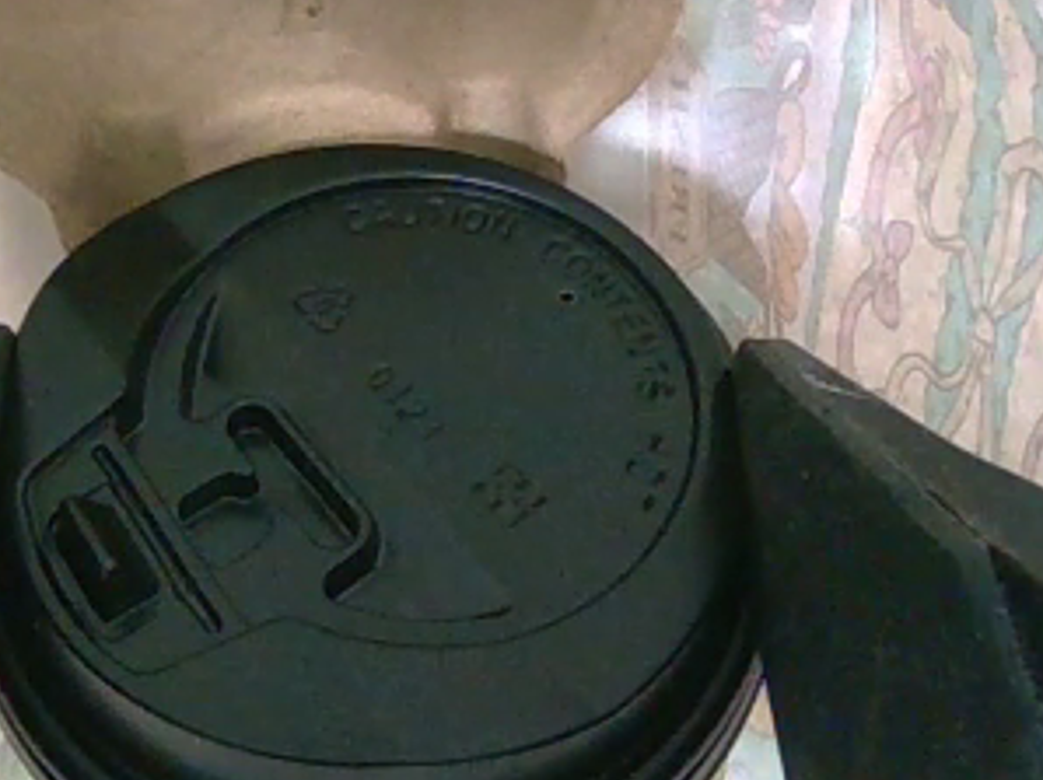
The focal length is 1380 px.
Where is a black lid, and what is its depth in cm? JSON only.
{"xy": [372, 638], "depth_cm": 11.5}
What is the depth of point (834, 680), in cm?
11.1
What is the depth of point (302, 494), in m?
0.124
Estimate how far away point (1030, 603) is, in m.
0.079
